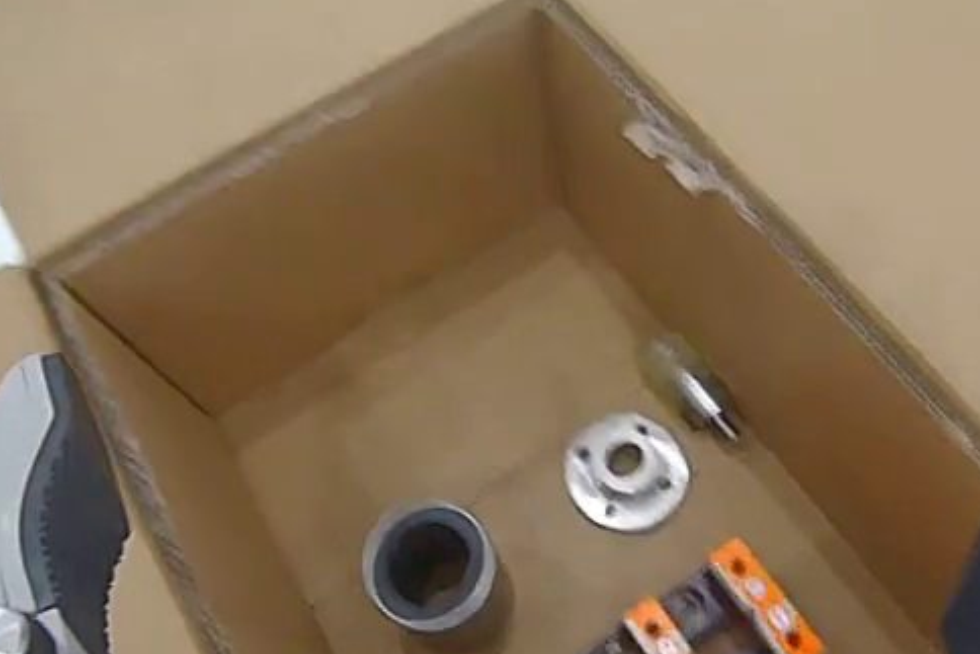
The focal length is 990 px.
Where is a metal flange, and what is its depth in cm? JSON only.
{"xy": [624, 470], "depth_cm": 46.5}
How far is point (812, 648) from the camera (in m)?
0.395
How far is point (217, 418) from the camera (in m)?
0.495
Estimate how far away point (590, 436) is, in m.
0.467
